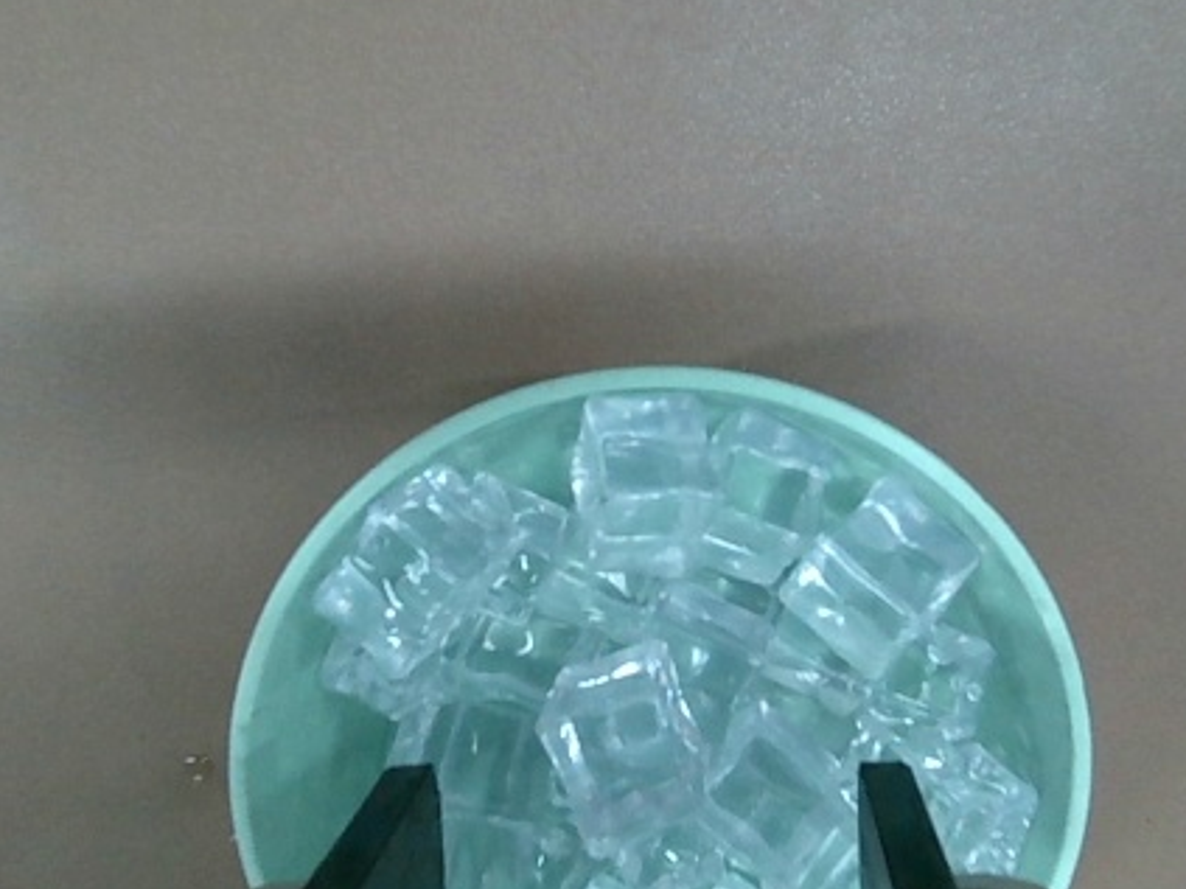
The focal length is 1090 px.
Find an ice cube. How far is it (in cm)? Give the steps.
Pixel: (615, 727)
Edges: (592, 663), (658, 830)
Span in the image = sqrt((658 - 592)**2 + (830 - 663)**2) = 180 px
True span ~ 3.2 cm
Depth = focal length * true span / span in the image = 1090 * 3.2 / 180 = 19.4 cm
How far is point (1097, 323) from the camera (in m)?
0.211
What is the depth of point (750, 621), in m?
0.182
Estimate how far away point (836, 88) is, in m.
0.201
